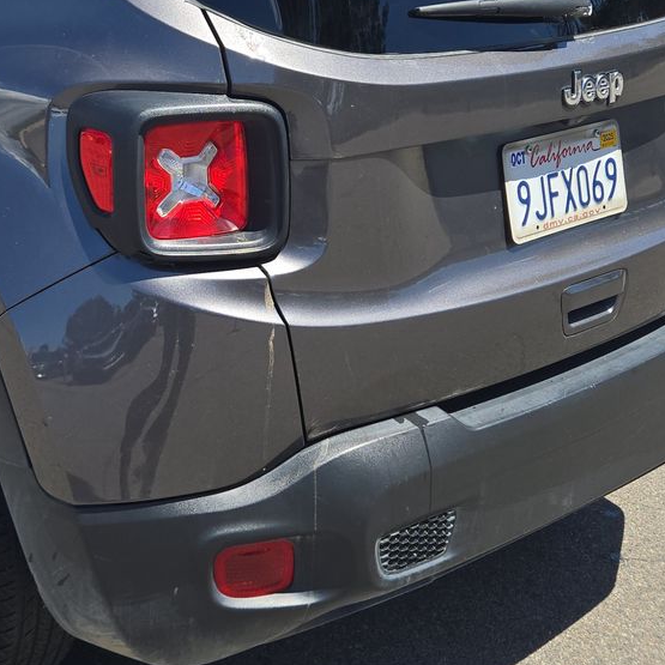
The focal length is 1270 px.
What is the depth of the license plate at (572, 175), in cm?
198.3
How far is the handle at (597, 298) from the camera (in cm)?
198.6
